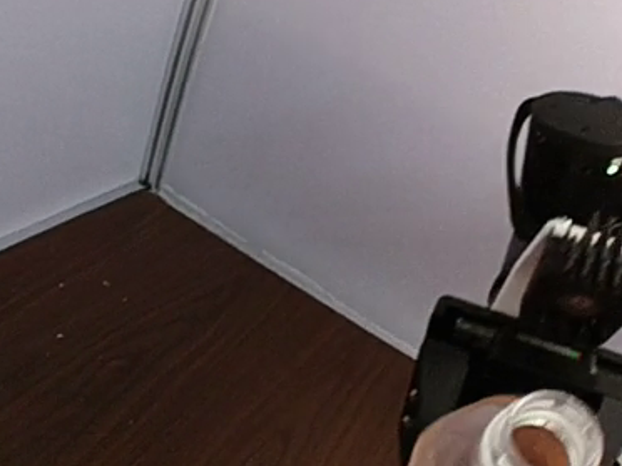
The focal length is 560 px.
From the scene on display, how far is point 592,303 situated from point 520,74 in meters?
0.556

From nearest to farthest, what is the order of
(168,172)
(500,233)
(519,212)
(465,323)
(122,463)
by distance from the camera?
(465,323) → (519,212) → (122,463) → (500,233) → (168,172)

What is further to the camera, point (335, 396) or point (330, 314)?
point (330, 314)

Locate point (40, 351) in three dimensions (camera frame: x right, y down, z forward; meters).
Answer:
(-0.293, 0.129, 0.555)

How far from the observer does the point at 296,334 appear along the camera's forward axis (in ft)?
2.397

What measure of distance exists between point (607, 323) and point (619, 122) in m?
0.118

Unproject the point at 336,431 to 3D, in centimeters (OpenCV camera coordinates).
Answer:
(3.0, 22.7, 61.7)

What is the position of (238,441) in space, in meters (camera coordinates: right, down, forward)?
(-0.075, 0.218, 0.558)

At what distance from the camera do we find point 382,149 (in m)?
0.763

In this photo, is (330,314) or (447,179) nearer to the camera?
(447,179)

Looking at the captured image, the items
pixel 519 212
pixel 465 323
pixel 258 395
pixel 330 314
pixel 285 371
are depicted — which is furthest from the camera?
pixel 330 314

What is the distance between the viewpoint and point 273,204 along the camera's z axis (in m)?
0.869

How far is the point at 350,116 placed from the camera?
0.771 metres

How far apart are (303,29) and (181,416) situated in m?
0.535

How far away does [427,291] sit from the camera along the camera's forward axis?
0.798 metres

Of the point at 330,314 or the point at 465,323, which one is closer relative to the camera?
the point at 465,323

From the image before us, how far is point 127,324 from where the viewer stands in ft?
2.095

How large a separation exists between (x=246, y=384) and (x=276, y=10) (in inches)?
20.25

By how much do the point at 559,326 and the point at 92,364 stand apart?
20.11 inches

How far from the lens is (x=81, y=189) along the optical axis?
0.797 m

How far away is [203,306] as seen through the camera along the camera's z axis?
28.00 inches

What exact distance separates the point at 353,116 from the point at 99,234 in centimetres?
39.3

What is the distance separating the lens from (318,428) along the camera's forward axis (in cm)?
61.0
